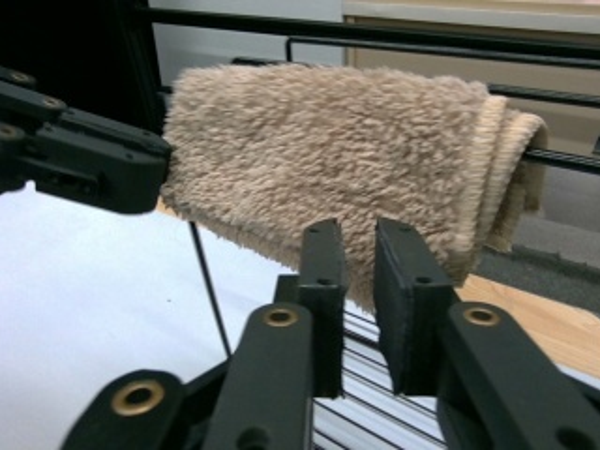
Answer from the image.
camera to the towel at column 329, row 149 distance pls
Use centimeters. 14.1
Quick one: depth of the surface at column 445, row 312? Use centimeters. 7.1
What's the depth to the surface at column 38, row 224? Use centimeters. 57.6
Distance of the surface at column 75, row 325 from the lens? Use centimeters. 42.3
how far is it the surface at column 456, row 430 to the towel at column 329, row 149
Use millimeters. 99
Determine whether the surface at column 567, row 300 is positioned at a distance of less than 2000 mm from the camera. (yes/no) Yes
